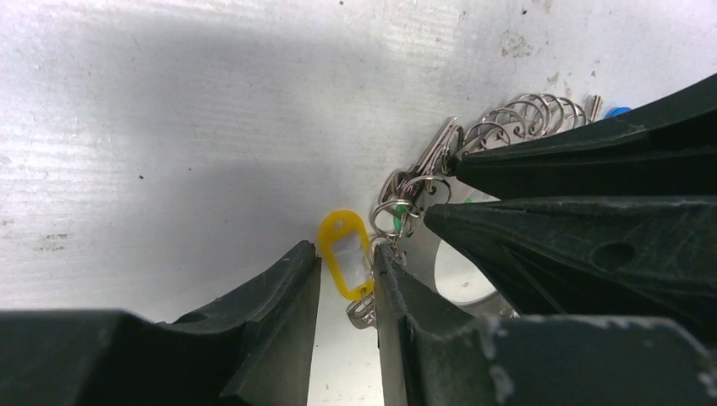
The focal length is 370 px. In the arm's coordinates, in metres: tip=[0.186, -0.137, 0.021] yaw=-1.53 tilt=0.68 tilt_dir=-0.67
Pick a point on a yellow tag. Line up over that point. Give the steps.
Yellow tag: at (342, 223)
Where the gripper would land: (330, 235)
Error right in the image ≈ 0.006 m
Error up in the image ≈ 0.005 m
Image right, in the arm's axes = (cos(yaw), sin(yaw)) = (cos(-1.53), sin(-1.53)) = (0.041, -0.999)
Image up, in the arm's axes = (-sin(yaw), cos(yaw)) = (0.999, 0.041)
Move = error right · image right + error up · image up = 0.006 · (0.041, -0.999) + 0.005 · (0.999, 0.041) = (0.005, -0.006) m
New position = tip + move = (0.186, -0.137) + (0.005, -0.006) = (0.191, -0.143) m
Distance to move = √(0.005² + (-0.006)²) = 0.008 m
Lined up already (within 0.02 m)? 0.008 < 0.02, so yes
